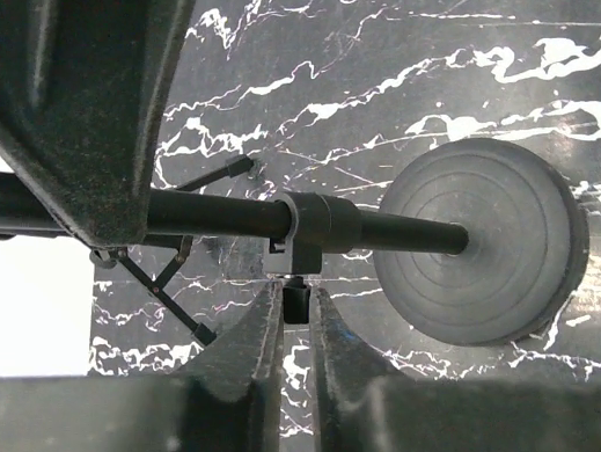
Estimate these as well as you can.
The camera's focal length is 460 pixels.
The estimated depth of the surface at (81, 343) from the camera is 0.529m.
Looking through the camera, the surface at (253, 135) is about 0.391m away.
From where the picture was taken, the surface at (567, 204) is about 0.218m away.
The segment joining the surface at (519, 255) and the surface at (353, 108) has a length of 0.159m.
